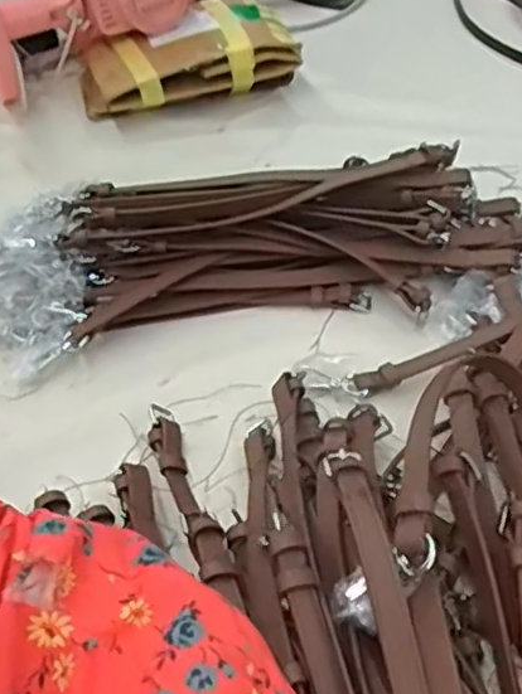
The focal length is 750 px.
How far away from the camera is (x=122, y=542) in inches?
12.63

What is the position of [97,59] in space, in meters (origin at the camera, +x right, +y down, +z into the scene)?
(-0.194, -0.341, 0.888)

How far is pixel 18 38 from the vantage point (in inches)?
34.12

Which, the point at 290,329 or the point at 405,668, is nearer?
the point at 405,668

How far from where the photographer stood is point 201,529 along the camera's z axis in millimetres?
424

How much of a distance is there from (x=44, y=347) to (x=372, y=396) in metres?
0.251

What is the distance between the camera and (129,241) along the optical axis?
61.1 centimetres

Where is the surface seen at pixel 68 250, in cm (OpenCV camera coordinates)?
(-15.3, -7.7, 59.8)

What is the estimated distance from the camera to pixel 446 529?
422 mm

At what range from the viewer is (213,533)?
42.6cm

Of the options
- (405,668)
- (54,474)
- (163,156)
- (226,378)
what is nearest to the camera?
(405,668)

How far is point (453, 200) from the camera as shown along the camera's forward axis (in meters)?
0.621

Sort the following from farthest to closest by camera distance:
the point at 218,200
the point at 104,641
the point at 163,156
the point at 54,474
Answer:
the point at 163,156 → the point at 218,200 → the point at 54,474 → the point at 104,641

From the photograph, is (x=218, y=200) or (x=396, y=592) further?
(x=218, y=200)

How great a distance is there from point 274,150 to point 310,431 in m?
0.407

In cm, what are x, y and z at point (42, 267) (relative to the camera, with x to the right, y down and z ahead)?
(-17.3, -6.3, 59.5)

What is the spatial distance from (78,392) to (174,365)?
0.240ft

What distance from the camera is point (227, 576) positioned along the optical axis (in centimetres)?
40.5

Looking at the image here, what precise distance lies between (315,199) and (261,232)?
54 mm

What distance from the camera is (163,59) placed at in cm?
82.4

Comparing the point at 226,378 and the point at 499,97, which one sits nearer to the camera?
the point at 226,378

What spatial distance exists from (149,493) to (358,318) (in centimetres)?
23.8

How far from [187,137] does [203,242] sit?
257 millimetres
